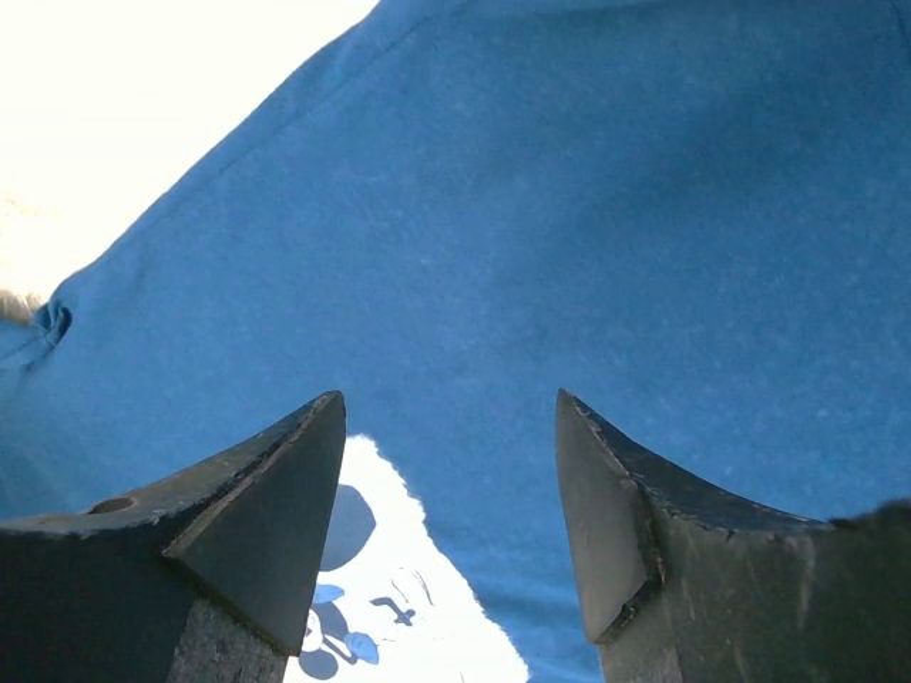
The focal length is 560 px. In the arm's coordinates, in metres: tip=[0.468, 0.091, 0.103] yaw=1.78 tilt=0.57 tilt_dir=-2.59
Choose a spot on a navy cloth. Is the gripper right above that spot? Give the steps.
Navy cloth: at (631, 205)
Going straight down, the gripper lands at: (501, 315)
Gap right in the image ≈ 0.047 m
Gap up in the image ≈ 0.045 m
Image right, in the arm's axes = (cos(yaw), sin(yaw)) = (cos(1.78), sin(1.78)) = (-0.208, 0.978)
Image up, in the arm's axes = (-sin(yaw), cos(yaw)) = (-0.978, -0.208)
Move = gap right × image right + gap up × image up = 0.047 × (-0.208, 0.978) + 0.045 × (-0.978, -0.208) = (-0.054, 0.037) m
New position = tip + move = (0.468, 0.091) + (-0.054, 0.037) = (0.414, 0.128) m
Length of the move = √((-0.054)² + 0.037²) = 0.065 m
Lined up (within 0.02 m)? 0.065 ≥ 0.02, so no
